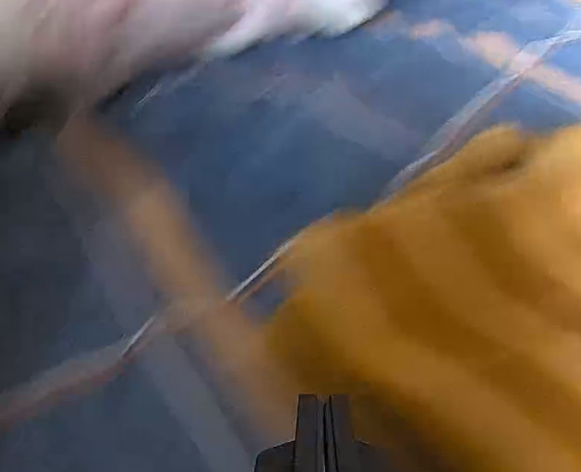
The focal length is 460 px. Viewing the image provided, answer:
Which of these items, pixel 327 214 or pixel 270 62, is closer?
pixel 327 214

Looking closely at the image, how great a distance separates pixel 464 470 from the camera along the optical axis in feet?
0.457

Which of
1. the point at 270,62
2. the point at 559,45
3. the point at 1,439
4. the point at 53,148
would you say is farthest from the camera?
the point at 559,45

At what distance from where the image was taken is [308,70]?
0.341 m

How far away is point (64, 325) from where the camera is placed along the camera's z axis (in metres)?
0.199

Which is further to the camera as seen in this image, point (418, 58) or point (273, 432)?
point (418, 58)

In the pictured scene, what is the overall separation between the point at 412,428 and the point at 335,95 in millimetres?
231

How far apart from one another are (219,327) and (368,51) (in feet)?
0.950

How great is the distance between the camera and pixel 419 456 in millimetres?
151

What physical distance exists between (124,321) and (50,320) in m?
0.041

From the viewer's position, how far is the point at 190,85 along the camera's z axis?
0.338 m

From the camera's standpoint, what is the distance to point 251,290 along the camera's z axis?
0.213 metres

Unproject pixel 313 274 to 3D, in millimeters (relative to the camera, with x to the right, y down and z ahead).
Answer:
(10, 17, 206)

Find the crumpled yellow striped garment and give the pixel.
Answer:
(547, 310)

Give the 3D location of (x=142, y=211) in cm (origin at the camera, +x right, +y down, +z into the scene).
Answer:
(-8.3, -1.5, 25.0)

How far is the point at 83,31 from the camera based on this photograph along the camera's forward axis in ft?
0.893

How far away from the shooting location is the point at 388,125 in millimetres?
293

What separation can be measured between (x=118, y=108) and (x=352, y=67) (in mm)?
187
